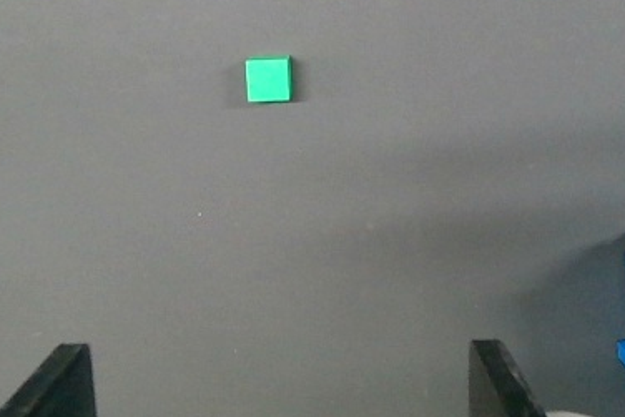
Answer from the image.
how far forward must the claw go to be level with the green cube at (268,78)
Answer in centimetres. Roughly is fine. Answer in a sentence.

Looking down the gripper's axis, the fingertips are behind the green cube at (268,78) by 39cm.

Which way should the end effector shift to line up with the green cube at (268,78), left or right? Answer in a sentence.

With respect to the fingers, the green cube at (268,78) is located on the left.

